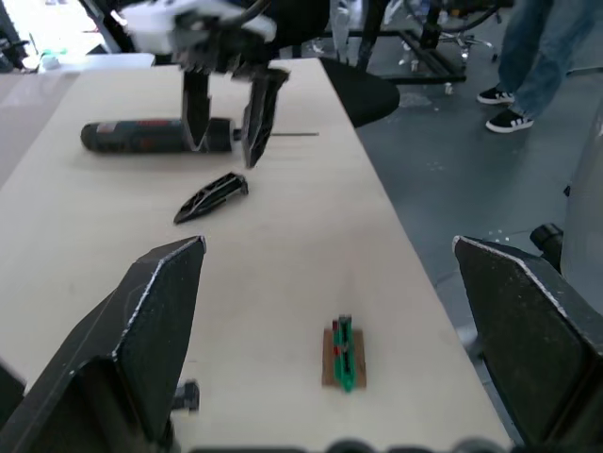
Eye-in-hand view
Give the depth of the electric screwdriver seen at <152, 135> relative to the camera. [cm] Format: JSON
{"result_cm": 40.0}
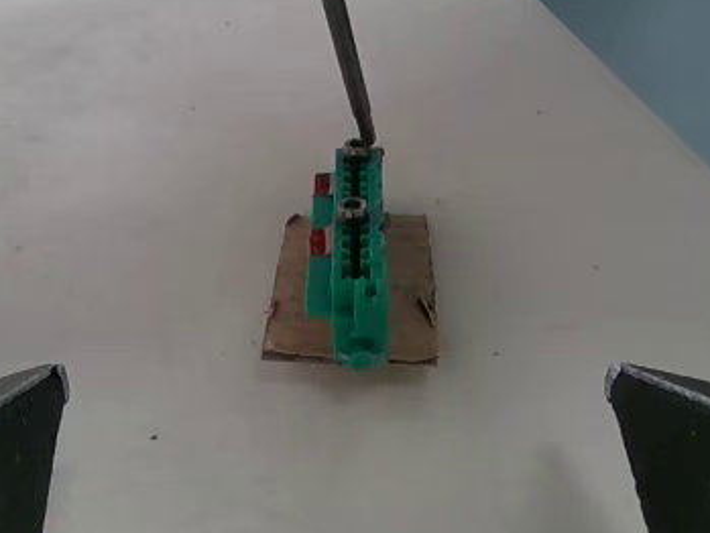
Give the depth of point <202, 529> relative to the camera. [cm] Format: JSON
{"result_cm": 11.0}
